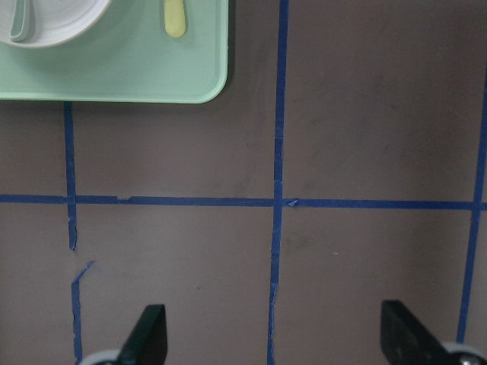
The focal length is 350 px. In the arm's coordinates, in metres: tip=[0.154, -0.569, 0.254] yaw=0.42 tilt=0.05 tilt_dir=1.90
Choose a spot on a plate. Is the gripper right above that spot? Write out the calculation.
Plate: at (58, 20)
Where the gripper would land: (256, 220)
Offset right in the image ≈ -0.212 m
Offset up in the image ≈ 0.226 m
Image right, in the arm's axes = (cos(yaw), sin(yaw)) = (cos(0.42), sin(0.42)) = (0.913, 0.408)
Image up, in the arm's axes = (-sin(yaw), cos(yaw)) = (-0.408, 0.913)
Move = offset right × image right + offset up × image up = -0.212 × (0.913, 0.408) + 0.226 × (-0.408, 0.913) = (-0.286, 0.120) m
Target = tip + move = (0.154, -0.569) + (-0.286, 0.120) = (-0.132, -0.449) m
Length of the move = √((-0.286)² + 0.120²) = 0.310 m
Lined up (within 0.02 m)? 0.310 ≥ 0.02, so no
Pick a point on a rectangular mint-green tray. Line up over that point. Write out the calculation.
Rectangular mint-green tray: at (125, 60)
Where the gripper would land: (256, 220)
Offset right in the image ≈ -0.141 m
Offset up in the image ≈ 0.184 m
Image right, in the arm's axes = (cos(yaw), sin(yaw)) = (cos(0.42), sin(0.42)) = (0.913, 0.408)
Image up, in the arm's axes = (-sin(yaw), cos(yaw)) = (-0.408, 0.913)
Move = offset right × image right + offset up × image up = -0.141 × (0.913, 0.408) + 0.184 × (-0.408, 0.913) = (-0.204, 0.110) m
Target = tip + move = (0.154, -0.569) + (-0.204, 0.110) = (-0.050, -0.459) m
Length of the move = √((-0.204)² + 0.110²) = 0.232 m
Lined up before moving (within 0.02 m)? 0.232 ≥ 0.02, so no
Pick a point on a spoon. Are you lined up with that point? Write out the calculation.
Spoon: at (19, 30)
Where the gripper would land: (256, 220)
Offset right in the image ≈ -0.253 m
Offset up in the image ≈ 0.217 m
Image right, in the arm's axes = (cos(yaw), sin(yaw)) = (cos(0.42), sin(0.42)) = (0.913, 0.408)
Image up, in the arm's axes = (-sin(yaw), cos(yaw)) = (-0.408, 0.913)
Move = offset right × image right + offset up × image up = -0.253 × (0.913, 0.408) + 0.217 × (-0.408, 0.913) = (-0.320, 0.095) m
Target = tip + move = (0.154, -0.569) + (-0.320, 0.095) = (-0.166, -0.474) m
Length of the move = √((-0.320)² + 0.095²) = 0.334 m
Lined up (within 0.02 m)? 0.334 ≥ 0.02, so no
